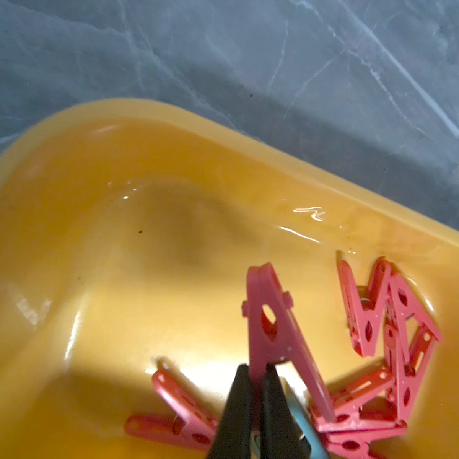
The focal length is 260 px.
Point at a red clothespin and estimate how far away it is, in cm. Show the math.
Position in the image: (278, 345)
Edge pixels: (249, 360), (304, 339)
Size in pixels = sqrt((304 - 249)^2 + (360 - 339)^2) = 59 px
Actual size: about 2.0 cm
Depth = focal length * actual size / size in pixels = 260 * 2.0 / 59 = 8.8 cm
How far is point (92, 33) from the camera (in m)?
0.14
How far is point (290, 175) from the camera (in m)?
0.09
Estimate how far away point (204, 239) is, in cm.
14.7
